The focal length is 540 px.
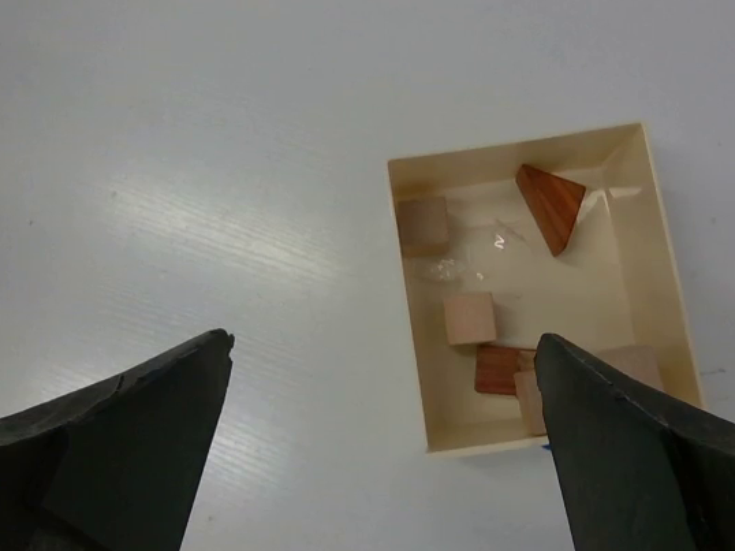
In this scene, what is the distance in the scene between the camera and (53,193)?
402 mm

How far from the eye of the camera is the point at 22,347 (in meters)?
0.387

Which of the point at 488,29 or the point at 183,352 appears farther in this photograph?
the point at 488,29

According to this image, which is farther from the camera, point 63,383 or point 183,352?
point 63,383

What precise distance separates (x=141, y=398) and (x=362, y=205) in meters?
0.284

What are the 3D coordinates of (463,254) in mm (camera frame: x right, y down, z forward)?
(65, -14, 361)

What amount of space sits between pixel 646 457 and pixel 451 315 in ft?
0.803

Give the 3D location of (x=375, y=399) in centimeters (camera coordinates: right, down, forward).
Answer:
(0.5, 8.2, 35.4)

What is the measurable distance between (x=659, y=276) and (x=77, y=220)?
392 mm

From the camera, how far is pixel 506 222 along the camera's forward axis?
1.182ft

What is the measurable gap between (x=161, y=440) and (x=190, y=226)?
0.295 metres

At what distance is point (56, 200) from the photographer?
401mm

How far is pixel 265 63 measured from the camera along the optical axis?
398 millimetres

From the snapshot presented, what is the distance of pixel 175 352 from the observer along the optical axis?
0.421 ft

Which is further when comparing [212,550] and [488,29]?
[488,29]

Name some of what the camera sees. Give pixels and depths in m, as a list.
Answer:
- reddish-brown cube [502,368]: 0.335 m
- reddish-brown wedge [552,203]: 0.333 m
- pale box [478,440]: 0.289 m

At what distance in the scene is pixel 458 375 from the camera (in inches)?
13.75

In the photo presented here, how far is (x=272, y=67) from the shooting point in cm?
39.7
